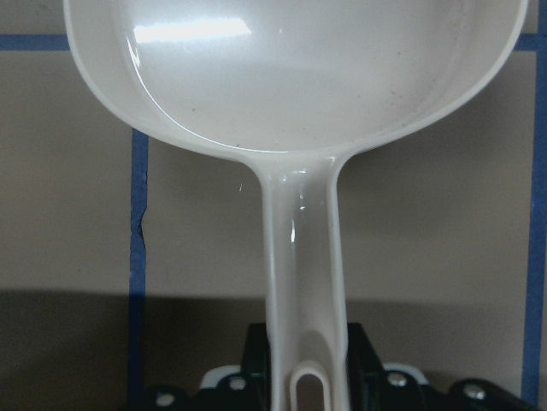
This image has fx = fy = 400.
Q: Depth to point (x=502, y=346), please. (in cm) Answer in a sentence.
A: The estimated depth of point (x=502, y=346) from the camera is 23 cm.
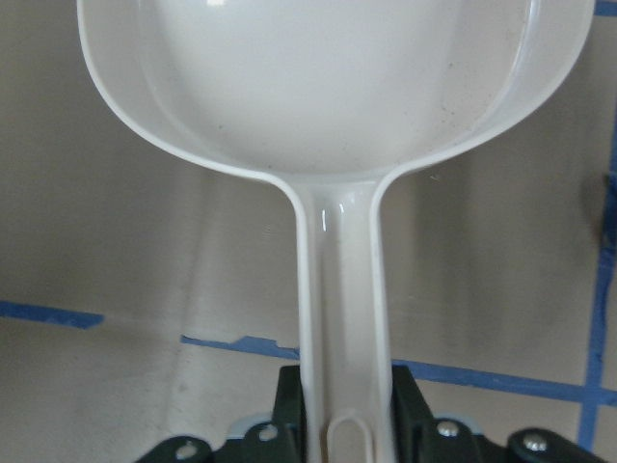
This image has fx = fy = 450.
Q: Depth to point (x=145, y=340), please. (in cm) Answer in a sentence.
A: The estimated depth of point (x=145, y=340) from the camera is 30 cm.
